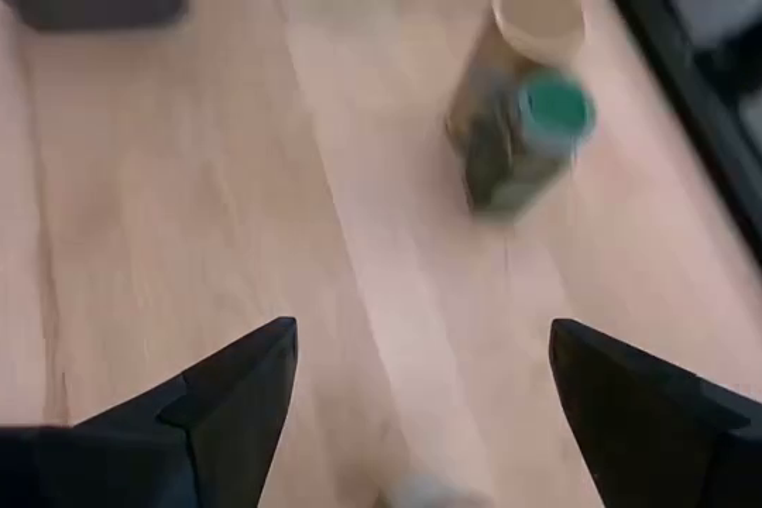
If you stood in front of the camera facing into its lens, which hand would be on the side of the green-lidded spice jar seen at <534, 127>: left or right?
Left.
From the camera's view, which way would the green-lidded spice jar seen at <534, 127> have to be slid to move it toward the gripper, right or left?
Left.
